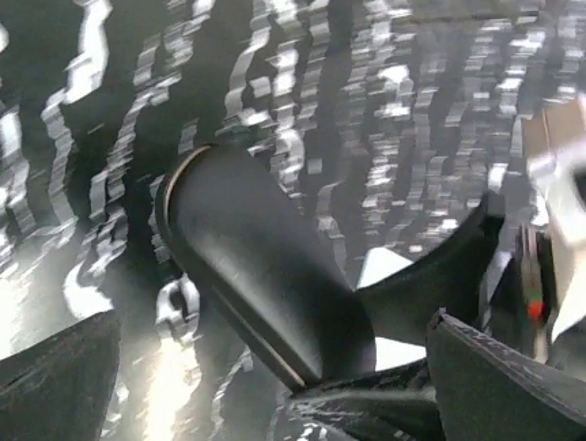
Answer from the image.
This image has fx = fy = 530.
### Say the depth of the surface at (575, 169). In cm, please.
Depth: 17 centimeters.

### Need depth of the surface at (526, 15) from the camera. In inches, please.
That's 23 inches.

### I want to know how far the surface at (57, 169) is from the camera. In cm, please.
26 centimeters from the camera.

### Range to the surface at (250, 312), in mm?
Roughly 224 millimeters from the viewpoint.

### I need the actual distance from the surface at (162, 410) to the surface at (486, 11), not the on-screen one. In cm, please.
Around 46 centimeters, point to point.

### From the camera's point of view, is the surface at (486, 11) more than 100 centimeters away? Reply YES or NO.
NO

